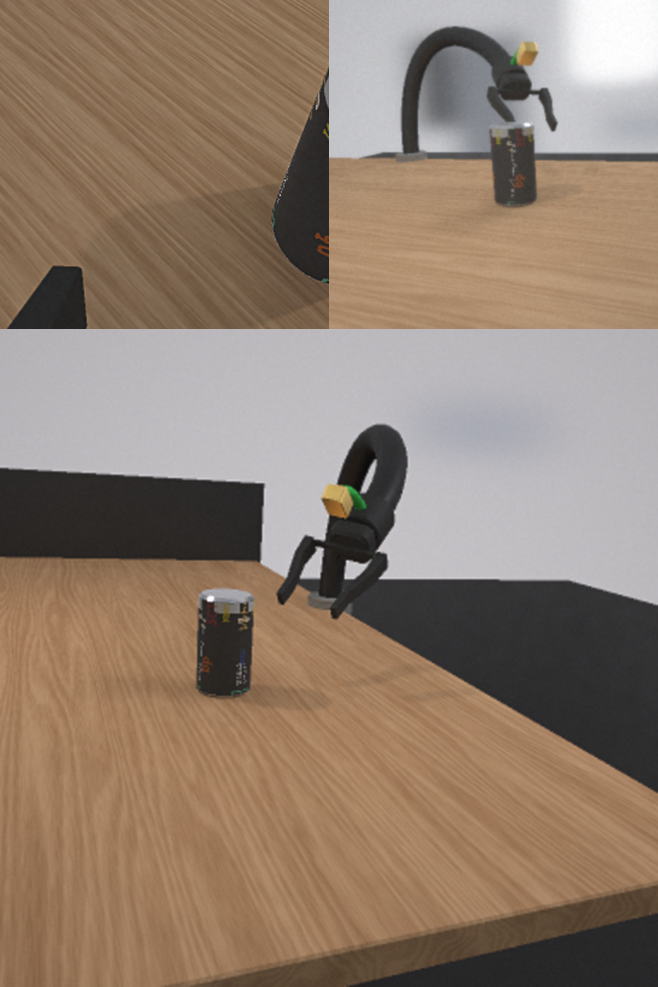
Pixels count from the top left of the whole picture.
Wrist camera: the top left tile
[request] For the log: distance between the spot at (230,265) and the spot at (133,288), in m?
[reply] 0.05
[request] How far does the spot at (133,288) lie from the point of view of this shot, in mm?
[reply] 227
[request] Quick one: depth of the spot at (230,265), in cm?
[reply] 23
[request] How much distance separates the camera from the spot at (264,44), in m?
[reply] 0.32
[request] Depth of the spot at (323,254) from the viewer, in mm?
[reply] 201
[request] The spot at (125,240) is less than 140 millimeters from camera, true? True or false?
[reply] false
